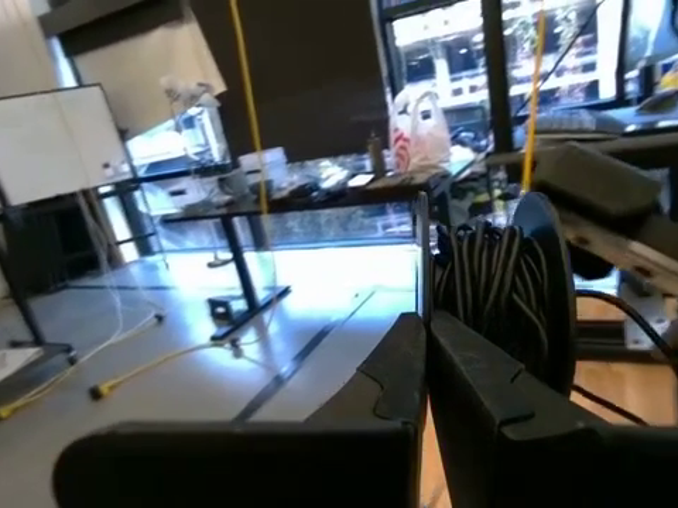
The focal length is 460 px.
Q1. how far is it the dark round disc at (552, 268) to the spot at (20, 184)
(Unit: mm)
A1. 4220 mm

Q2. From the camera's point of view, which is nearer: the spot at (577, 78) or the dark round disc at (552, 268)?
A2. The dark round disc at (552, 268)

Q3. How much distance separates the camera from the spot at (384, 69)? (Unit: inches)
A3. 127.0 in

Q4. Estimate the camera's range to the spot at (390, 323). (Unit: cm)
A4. 260.1 cm

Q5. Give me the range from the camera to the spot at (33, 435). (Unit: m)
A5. 2.231 m

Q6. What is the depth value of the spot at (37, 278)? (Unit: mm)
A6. 4002 mm

